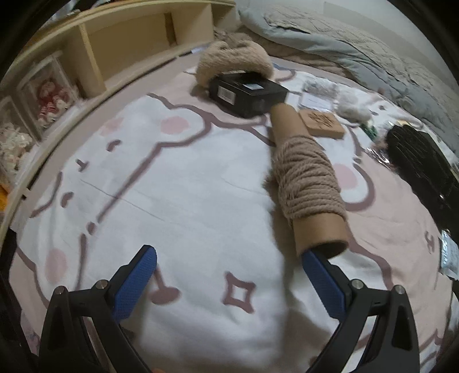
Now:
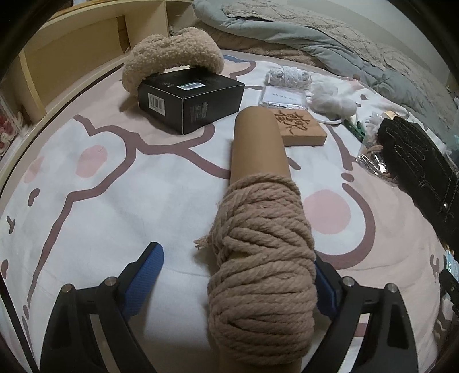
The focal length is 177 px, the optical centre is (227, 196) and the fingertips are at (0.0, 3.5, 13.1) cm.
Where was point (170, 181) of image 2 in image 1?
[240, 143]
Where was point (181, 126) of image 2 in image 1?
[244, 113]
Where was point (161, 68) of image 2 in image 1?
[231, 69]
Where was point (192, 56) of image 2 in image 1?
[254, 65]
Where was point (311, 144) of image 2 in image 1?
[334, 137]
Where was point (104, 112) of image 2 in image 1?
[176, 94]
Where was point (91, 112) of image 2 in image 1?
[164, 93]
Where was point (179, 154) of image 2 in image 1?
[246, 130]
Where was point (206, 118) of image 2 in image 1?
[262, 110]
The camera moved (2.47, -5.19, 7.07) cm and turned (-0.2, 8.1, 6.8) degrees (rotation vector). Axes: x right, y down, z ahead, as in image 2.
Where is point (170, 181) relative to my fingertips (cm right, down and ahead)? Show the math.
In image 1: (240, 143)
Lens distortion: small
Corrected for the turn = (240, 143) rotated by (0.2, -8.1, -6.8) degrees = (209, 143)
Disparity in x = 209 - 170 = 39 px
Pixels from centre = 209 - 227 = -18 px
Depth = (focal length · move right - pixels from centre · move ahead) / disparity = (177 · 2.47 - (-18) · 7.07) / 39 = (437.19 - (-127.26)) / 39 = 564.45 / 39 = 14.5 cm
Right of the camera ≈ -4.9 cm
Down from the camera ≈ -1.3 cm
Offset = (right, down, depth) - fingertips = (-4.9, -1.3, 14.5) - (0.0, 3.5, 13.1) = (-4.9, -4.8, 1.4) cm
If I closed now, would that point be between the fingertips? no
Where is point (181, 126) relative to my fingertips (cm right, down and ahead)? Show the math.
In image 1: (244, 113)
Lens distortion: too large to triangulate
Estimated depth ≈ 16.4 cm
Right of the camera ≈ -4.7 cm
Down from the camera ≈ -7.1 cm
Offset = (right, down, depth) - fingertips = (-4.7, -7.1, 16.4) - (0.0, 3.5, 13.1) = (-4.7, -10.6, 3.3) cm
If I closed now, would that point be between the fingertips? no
